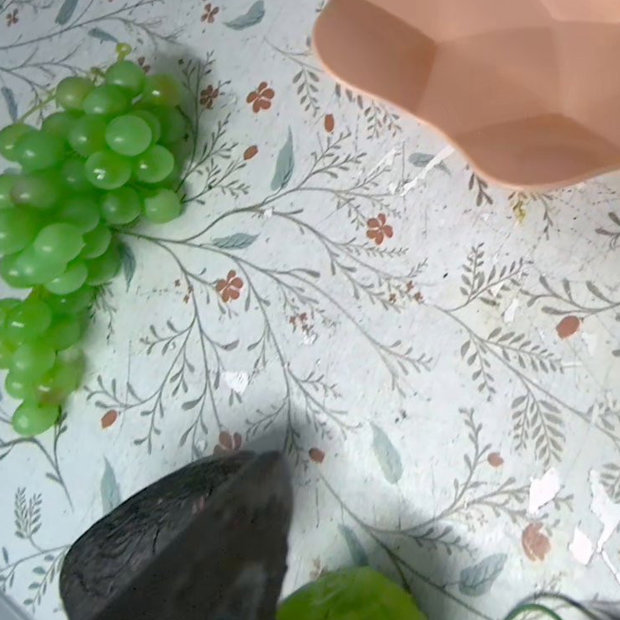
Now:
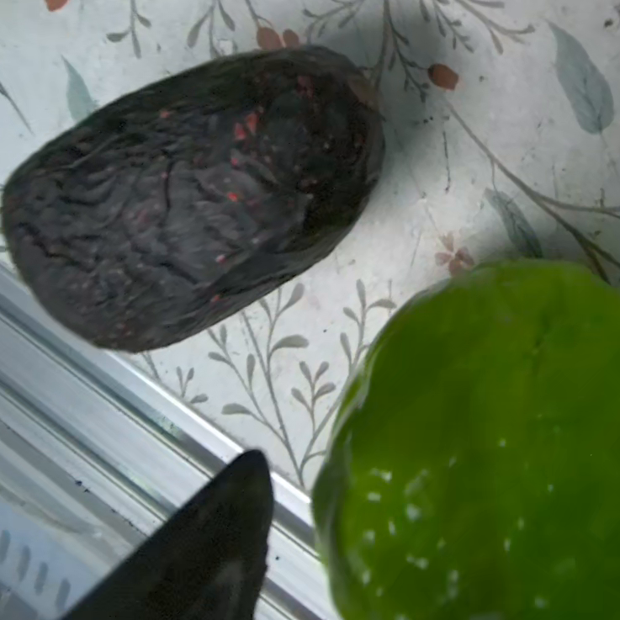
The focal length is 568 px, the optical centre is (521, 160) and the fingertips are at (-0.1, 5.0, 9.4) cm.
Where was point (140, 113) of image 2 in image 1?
[147, 500]
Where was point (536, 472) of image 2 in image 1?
out of view
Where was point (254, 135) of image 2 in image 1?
[202, 509]
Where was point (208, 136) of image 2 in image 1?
[179, 512]
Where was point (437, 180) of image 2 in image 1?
[311, 520]
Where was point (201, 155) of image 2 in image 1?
[174, 522]
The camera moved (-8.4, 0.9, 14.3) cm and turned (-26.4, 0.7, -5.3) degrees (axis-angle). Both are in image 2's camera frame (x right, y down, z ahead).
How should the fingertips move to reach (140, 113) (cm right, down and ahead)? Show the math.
In image 1: (147, 500)
Lens distortion: small, but non-square pixels can throw off triangulation
Depth ≈ 11.4 cm
Right of the camera = (x − centre x) × depth / focal length = (140 − 521) × 11.4 / 568 = -7.6 cm
Down from the camera = (y − centre y) × depth / focal length = (113 − 160) × 11.4 / 568 = -0.9 cm
Offset = (right, down, depth) − fingertips = (-7.6, -0.9, 11.4) − (-0.1, 5.0, 9.4) = (-7.5, -5.9, 2.0) cm
Would the fingertips close on that exact spot? no
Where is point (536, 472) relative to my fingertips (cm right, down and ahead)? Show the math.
In image 1: out of view, so can't triangulate
Depth ≈ 8.8 cm
Right of the camera ≈ 0.2 cm
Down from the camera ≈ 4.5 cm
Offset = (right, down, depth) − fingertips = (0.2, 4.5, 8.8) − (-0.1, 5.0, 9.4) = (0.3, -0.5, -0.6) cm
Would the fingertips close on that exact spot? yes
